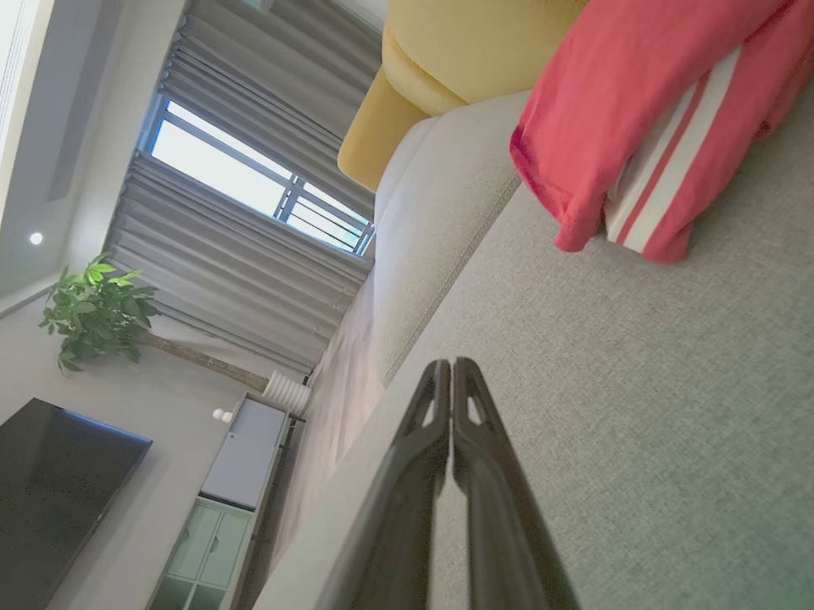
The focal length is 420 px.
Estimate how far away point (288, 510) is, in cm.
238.9
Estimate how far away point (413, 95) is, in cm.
200.3
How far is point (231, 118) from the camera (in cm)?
323.0
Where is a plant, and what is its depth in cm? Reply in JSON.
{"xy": [97, 312], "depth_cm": 285.0}
